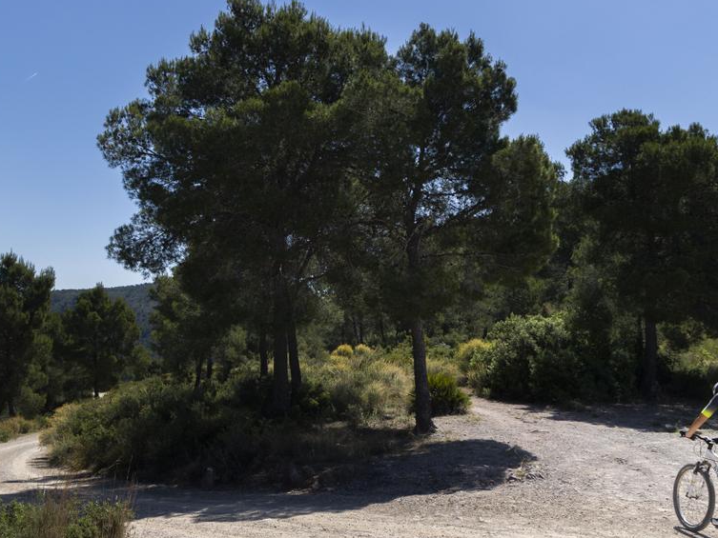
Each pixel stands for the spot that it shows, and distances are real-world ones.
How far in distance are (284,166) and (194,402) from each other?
23.1 ft

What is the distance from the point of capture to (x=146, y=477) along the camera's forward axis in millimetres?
13416

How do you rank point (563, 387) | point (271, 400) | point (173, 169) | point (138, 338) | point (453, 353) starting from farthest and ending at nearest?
point (138, 338) → point (453, 353) → point (563, 387) → point (271, 400) → point (173, 169)

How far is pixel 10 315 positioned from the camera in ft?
114

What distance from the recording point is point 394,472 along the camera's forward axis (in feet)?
36.5

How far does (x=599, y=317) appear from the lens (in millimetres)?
20653

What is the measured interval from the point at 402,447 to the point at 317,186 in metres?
5.90

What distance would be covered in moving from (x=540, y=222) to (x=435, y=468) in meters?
5.84

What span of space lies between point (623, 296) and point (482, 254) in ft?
26.3

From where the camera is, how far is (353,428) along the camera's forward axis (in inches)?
587

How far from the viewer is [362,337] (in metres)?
54.2

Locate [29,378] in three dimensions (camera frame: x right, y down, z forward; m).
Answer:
(-20.42, 6.78, 35.97)

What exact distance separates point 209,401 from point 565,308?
12723 millimetres

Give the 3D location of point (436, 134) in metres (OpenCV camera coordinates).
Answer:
(1.68, -2.99, 13.79)

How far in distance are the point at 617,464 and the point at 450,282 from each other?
14.6 ft

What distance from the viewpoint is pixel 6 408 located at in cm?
3681

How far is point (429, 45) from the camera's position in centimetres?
1451

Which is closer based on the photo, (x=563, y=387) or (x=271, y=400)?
(x=271, y=400)

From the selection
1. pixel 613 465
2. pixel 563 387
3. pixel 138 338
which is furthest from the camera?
pixel 138 338

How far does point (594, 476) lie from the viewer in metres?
10.1

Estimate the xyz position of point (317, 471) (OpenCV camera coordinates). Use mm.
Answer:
(-802, 3853, 11579)

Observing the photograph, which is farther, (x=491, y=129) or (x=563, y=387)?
(x=563, y=387)
